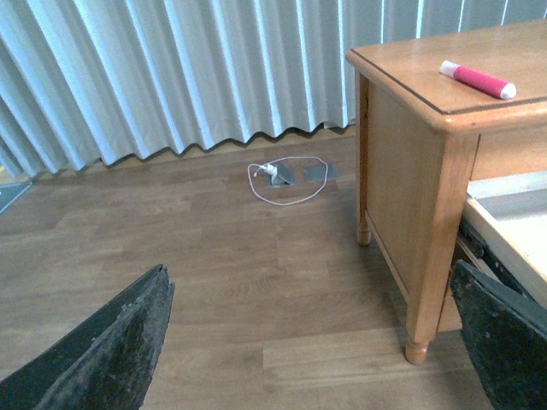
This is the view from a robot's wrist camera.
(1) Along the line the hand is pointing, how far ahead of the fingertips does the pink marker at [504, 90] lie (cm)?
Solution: Approx. 28.6 centimetres.
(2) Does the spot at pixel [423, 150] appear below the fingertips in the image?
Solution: No.
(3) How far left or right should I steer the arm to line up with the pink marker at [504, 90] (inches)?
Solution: 9.1 inches right.
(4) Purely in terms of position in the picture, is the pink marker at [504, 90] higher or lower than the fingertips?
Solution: Higher.
